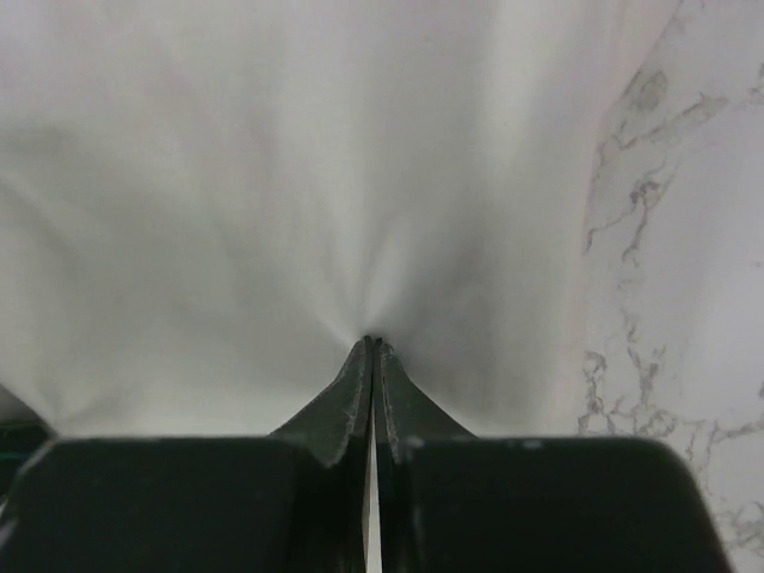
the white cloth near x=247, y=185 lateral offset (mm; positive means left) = 41
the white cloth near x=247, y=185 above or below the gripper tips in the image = above
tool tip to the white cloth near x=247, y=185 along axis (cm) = 4.3
